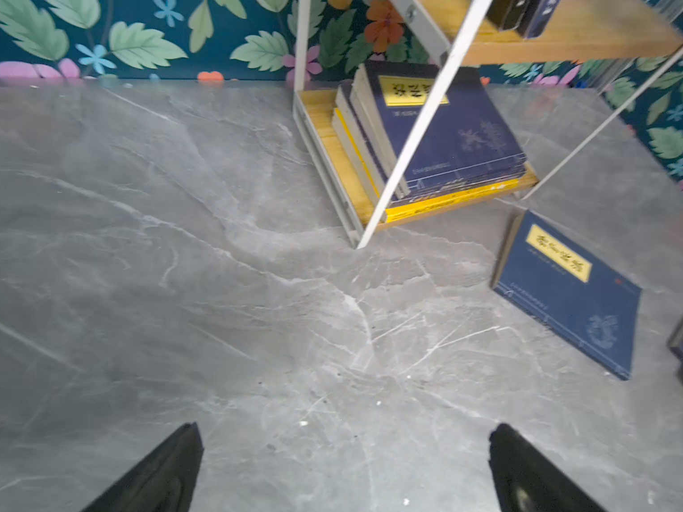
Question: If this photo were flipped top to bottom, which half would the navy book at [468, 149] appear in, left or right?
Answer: right

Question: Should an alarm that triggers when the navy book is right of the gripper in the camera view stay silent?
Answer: no

